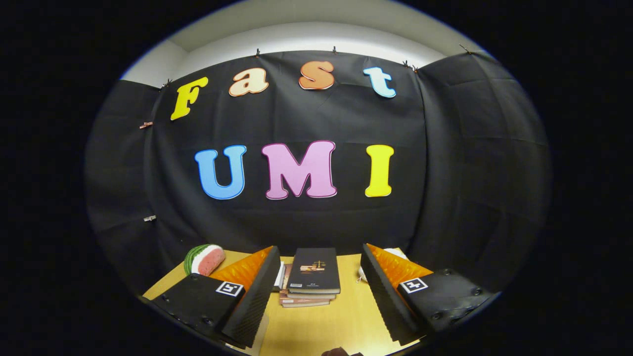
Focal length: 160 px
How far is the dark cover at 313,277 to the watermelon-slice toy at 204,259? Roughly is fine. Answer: Approximately 482mm.
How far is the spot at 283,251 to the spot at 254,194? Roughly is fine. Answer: Approximately 404mm.
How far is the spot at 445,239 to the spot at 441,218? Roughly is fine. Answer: Approximately 150mm.
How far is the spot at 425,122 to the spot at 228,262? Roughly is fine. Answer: Approximately 1461mm.
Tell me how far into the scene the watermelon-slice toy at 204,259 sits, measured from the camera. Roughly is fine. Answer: It's roughly 487mm from the lens.
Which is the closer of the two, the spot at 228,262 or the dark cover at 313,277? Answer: I'd say the dark cover at 313,277.
